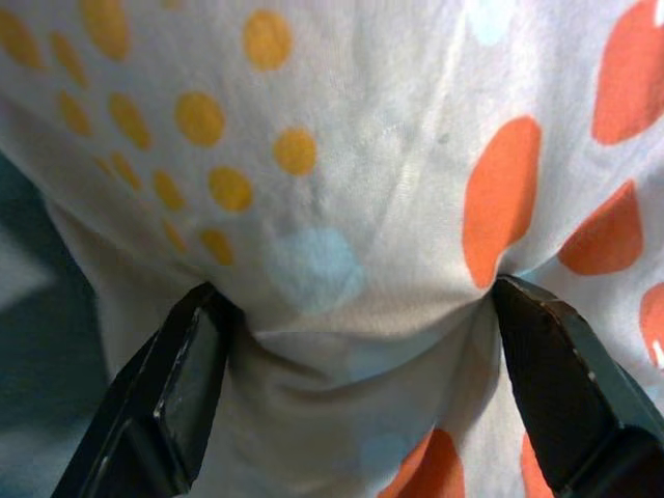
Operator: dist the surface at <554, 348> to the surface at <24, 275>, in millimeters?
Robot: 114 mm
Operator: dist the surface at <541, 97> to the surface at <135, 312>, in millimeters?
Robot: 97 mm
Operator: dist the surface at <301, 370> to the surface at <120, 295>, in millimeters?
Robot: 48 mm
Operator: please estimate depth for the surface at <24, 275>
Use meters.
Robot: 0.096 m
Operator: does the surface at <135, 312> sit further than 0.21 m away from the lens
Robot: No
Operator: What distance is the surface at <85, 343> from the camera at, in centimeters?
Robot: 10.5 cm
